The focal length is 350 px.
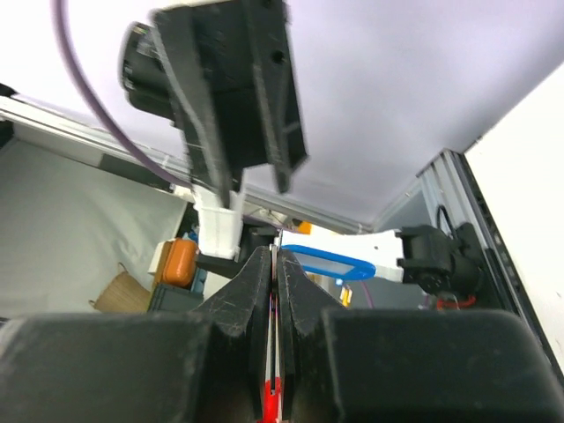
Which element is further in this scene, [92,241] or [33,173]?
[33,173]

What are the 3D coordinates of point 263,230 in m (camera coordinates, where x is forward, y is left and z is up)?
(0.564, 0.028, -0.033)

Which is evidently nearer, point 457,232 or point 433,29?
point 433,29

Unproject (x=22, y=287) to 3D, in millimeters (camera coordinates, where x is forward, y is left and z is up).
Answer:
(2281, 1716, -516)

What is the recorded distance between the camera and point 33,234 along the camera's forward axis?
2520 millimetres

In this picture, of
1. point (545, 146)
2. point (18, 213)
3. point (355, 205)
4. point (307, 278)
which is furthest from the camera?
point (18, 213)

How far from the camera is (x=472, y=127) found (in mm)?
671

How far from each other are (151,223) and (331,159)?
2.517 meters

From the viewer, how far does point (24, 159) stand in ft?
9.514

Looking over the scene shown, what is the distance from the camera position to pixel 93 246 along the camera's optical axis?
2628mm

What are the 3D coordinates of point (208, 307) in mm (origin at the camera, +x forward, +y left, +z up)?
(82, 17, -23)

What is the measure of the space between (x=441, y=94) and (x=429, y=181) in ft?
0.620

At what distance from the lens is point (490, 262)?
52.9cm

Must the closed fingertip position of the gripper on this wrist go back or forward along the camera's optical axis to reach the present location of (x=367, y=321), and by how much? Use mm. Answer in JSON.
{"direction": "back", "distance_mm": 116}

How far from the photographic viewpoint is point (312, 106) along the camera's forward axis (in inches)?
26.19

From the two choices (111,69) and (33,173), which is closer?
(111,69)

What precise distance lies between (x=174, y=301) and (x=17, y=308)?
99.6 cm

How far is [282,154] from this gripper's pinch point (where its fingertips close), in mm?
53

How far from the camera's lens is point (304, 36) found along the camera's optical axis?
1.864 ft

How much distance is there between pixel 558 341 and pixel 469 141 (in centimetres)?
41.0

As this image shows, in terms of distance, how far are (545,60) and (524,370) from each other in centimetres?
72.7

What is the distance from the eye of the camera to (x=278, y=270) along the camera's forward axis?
0.119 meters

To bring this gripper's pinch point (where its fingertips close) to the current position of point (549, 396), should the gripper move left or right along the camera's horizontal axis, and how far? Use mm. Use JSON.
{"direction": "right", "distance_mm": 26}

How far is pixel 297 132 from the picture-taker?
8.85 inches

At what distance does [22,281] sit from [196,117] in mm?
2761

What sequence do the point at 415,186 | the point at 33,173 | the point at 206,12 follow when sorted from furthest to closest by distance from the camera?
the point at 33,173 > the point at 415,186 > the point at 206,12

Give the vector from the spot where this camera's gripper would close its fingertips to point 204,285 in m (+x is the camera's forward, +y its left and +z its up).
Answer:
(2.360, 0.549, -0.523)
